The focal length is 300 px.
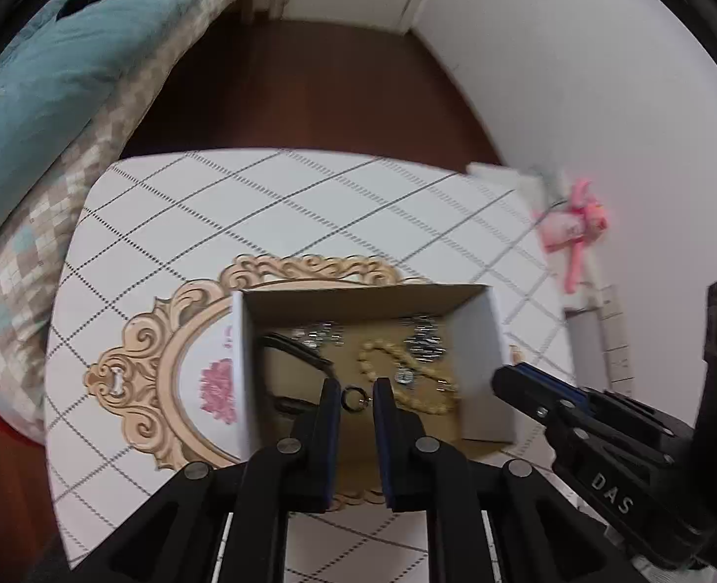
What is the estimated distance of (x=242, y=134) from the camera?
85.3 cm

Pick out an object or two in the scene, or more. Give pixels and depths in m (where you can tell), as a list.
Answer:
- white cardboard box (483, 367): 0.214 m
- pink plush toy (578, 224): 0.631 m
- table (301, 209): 0.274 m
- small dark ring (351, 398)
- black band (297, 355)
- teal quilt (30, 86)

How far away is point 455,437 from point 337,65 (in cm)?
151.5

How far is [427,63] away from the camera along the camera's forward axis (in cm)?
139.7

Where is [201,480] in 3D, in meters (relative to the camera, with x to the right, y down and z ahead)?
(-0.039, 0.046, 0.057)

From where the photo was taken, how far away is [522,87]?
2.647 feet

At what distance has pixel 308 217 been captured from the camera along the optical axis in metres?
0.273

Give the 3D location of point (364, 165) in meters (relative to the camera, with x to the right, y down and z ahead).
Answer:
(0.007, -0.139, 0.314)

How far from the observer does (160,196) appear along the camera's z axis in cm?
24.3

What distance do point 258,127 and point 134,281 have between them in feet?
2.870

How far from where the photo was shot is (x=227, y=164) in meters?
0.274

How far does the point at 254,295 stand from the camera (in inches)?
6.61

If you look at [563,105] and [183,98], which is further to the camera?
[183,98]

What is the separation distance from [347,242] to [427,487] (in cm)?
23.1

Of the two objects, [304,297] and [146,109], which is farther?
[146,109]

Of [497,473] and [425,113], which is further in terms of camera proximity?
[425,113]

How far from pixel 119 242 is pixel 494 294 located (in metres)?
0.328

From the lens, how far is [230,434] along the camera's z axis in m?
0.191
